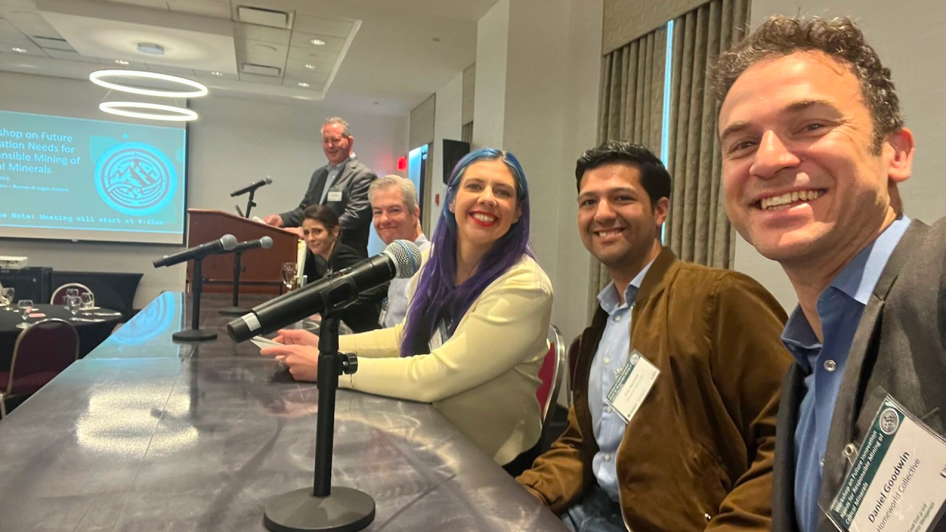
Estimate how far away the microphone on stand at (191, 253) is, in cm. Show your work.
Edges: (153, 262), (237, 241)
Real size ≈ 28.9 cm
Apparent size = √((237 - 153)² + (262 - 241)²) = 87 px
Focal length ≈ 600 px
Distance = focal length × real size / apparent size = 600 × 28.9 / 87 = 199.3 cm
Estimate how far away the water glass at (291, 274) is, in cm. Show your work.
Edges: (288, 262), (291, 290)
Real size ≈ 14.3 cm
Apparent size = √((291 - 288)² + (290 - 262)²) = 28 px
Distance = focal length × real size / apparent size = 600 × 14.3 / 28 = 306.4 cm
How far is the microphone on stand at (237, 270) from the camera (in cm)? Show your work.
Edges: (262, 236), (232, 316)
Real size ≈ 36.7 cm
Apparent size = √((262 - 232)² + (316 - 236)²) = 85 px
Distance = focal length × real size / apparent size = 600 × 36.7 / 85 = 259.1 cm
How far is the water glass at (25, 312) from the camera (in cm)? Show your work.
Edges: (23, 299), (24, 329)
Real size ≈ 20.0 cm
Apparent size = √((24 - 23)² + (329 - 299)²) = 30 px
Distance = focal length × real size / apparent size = 600 × 20.0 / 30 = 400.0 cm
